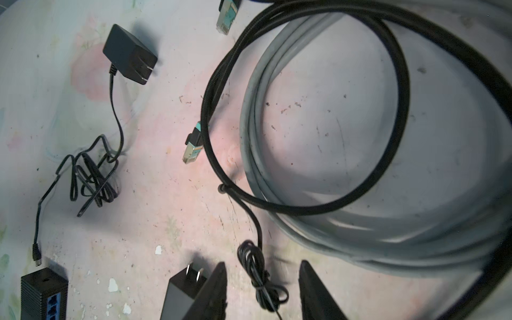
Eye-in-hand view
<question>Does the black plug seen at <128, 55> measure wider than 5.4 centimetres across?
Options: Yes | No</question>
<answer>No</answer>
